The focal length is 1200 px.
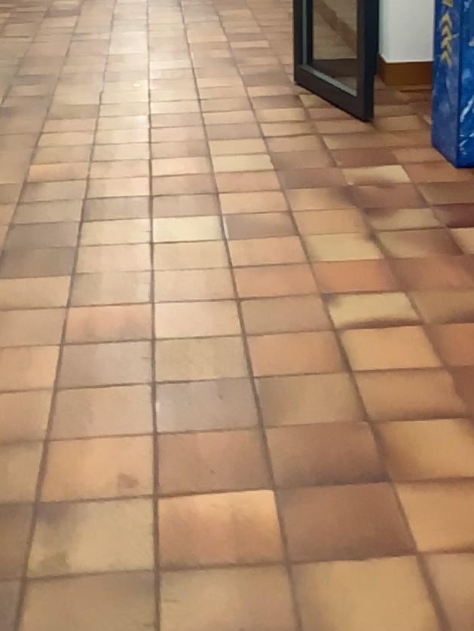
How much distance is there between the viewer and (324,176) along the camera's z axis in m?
4.52

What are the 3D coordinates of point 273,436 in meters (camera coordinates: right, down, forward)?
(0.08, 0.27, 2.78)

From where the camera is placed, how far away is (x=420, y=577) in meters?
2.30

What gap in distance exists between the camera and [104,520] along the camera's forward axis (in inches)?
98.0

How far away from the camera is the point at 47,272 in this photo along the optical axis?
3.71 meters

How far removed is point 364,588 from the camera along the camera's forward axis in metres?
2.27

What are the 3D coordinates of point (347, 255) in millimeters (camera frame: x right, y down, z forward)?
(348, -189, 3794)

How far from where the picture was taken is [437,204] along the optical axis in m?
4.22

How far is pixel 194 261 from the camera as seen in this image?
377 cm

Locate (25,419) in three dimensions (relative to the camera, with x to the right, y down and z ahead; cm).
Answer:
(-50, 24, 288)

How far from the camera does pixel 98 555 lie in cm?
238

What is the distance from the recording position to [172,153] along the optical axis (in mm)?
4773
